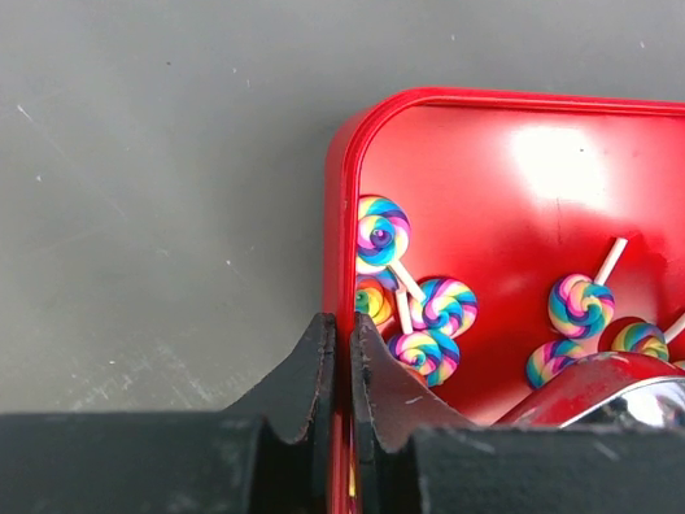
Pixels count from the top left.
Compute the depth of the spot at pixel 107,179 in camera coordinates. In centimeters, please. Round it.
18 cm

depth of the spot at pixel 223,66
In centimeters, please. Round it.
18 cm

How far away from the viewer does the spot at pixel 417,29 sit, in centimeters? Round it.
19 cm

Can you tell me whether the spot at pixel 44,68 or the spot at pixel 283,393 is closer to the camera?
the spot at pixel 283,393

